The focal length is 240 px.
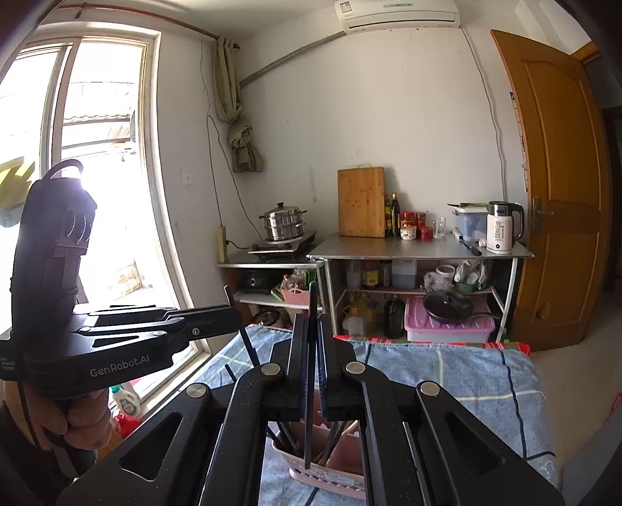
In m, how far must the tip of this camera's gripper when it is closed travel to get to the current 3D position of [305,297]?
1.224

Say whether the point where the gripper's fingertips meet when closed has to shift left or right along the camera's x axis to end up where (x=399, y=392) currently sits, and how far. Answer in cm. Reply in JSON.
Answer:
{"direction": "right", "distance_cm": 2.9}

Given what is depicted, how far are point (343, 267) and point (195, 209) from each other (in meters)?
1.000

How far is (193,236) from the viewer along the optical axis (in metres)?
1.328

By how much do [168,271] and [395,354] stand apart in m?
1.295

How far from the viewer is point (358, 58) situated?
115.8cm

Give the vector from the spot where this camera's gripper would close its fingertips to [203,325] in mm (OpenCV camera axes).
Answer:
(-68, 4, 9)

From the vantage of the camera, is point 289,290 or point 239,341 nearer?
point 239,341

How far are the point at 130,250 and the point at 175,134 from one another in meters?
2.947

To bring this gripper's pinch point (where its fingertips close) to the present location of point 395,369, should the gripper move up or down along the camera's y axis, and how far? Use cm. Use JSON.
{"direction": "down", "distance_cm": 19.1}

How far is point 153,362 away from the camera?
0.279 ft

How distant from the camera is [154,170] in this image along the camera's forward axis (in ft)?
3.612

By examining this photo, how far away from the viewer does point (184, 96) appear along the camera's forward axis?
3.588 ft

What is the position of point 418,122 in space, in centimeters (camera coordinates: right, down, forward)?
(67.4, -85.7, 119.1)

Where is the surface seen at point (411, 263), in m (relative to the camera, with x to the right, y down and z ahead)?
(0.624, 0.014, 1.365)

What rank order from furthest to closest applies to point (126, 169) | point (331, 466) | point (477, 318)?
point (126, 169), point (477, 318), point (331, 466)

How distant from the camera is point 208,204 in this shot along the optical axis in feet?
4.615

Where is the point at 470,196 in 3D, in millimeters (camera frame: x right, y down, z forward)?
(1003, -402, 1204)

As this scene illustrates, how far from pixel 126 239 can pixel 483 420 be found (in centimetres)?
407.4

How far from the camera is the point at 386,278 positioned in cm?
148.3

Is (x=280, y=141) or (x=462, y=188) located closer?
(x=462, y=188)

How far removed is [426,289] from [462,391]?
108.6cm

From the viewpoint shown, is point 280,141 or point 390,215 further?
point 280,141

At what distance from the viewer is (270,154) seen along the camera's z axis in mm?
1635

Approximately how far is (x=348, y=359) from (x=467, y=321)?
4.326 feet

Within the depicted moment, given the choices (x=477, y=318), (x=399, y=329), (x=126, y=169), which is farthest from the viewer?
(x=126, y=169)

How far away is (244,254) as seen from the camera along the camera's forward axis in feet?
5.174
